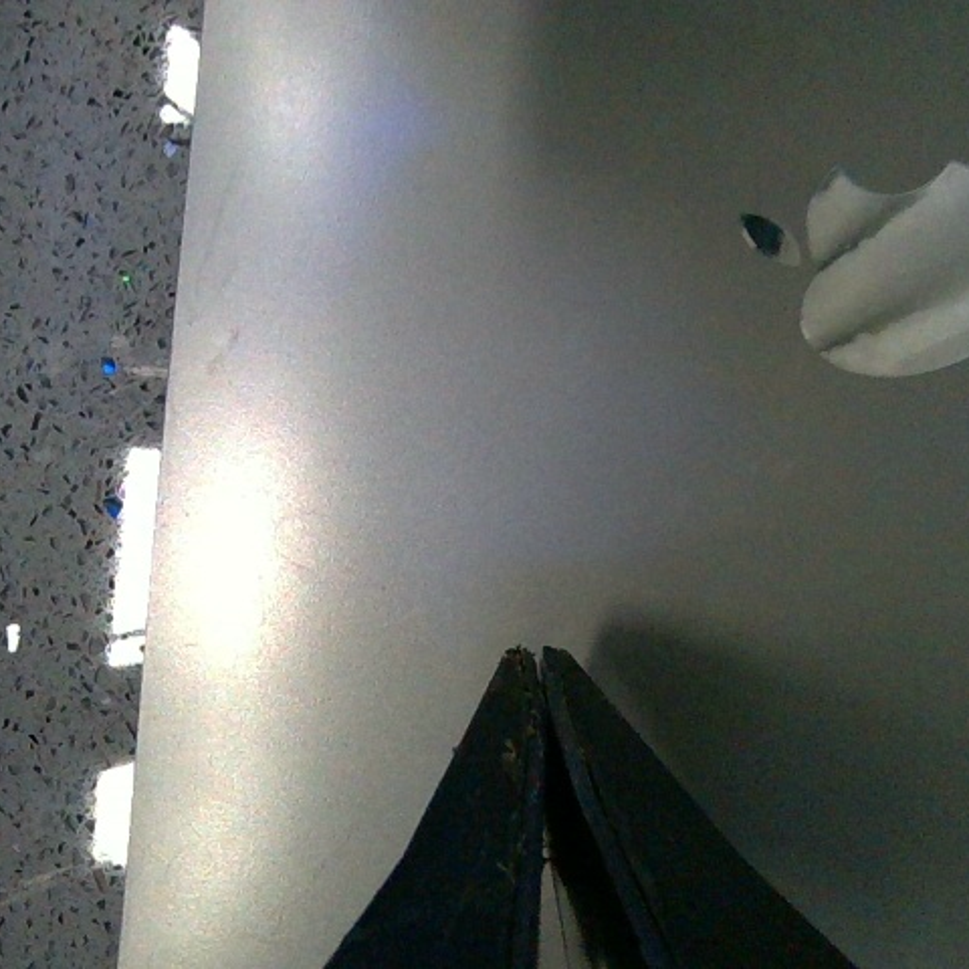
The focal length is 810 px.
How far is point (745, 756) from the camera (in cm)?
10.7
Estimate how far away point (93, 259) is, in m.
0.15
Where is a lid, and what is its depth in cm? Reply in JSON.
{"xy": [410, 402], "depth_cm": 11.5}
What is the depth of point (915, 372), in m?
0.11
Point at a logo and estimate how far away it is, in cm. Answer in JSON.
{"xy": [911, 273], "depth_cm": 10.7}
